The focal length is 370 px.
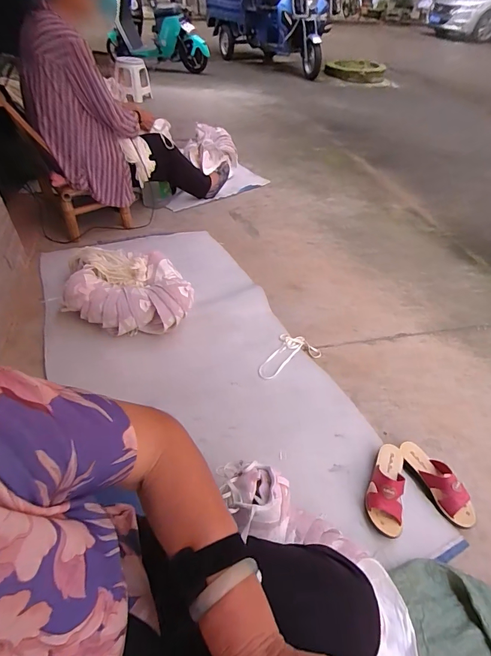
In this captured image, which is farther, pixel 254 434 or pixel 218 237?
pixel 218 237

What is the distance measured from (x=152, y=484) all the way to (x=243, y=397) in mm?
804

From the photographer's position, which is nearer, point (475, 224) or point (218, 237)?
point (218, 237)

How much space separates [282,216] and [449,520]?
157.6 cm

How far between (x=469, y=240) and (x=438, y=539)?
1668 millimetres

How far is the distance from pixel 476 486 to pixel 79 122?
5.824 feet

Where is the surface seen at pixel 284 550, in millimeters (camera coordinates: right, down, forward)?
(48, 273, 453)

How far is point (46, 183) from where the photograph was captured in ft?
6.319

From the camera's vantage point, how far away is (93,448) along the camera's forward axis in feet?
0.909

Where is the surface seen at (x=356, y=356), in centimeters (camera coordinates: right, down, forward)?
(39.3, 10.1, 130.1)

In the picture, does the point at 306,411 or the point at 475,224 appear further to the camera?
the point at 475,224

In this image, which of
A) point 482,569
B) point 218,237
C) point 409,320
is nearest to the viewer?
point 482,569

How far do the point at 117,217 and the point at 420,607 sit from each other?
5.908ft

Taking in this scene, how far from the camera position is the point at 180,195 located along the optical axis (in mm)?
2023

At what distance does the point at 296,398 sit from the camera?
3.742 feet

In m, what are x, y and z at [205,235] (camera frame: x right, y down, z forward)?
(-0.191, -0.444, 1.766)

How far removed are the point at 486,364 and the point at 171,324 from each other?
1145mm

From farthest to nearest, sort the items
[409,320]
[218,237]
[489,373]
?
[218,237], [409,320], [489,373]

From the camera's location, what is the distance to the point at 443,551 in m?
0.869

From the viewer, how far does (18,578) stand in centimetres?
21.2

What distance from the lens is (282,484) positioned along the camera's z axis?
0.730 m

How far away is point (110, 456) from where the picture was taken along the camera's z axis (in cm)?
29.2

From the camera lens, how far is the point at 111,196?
1564mm
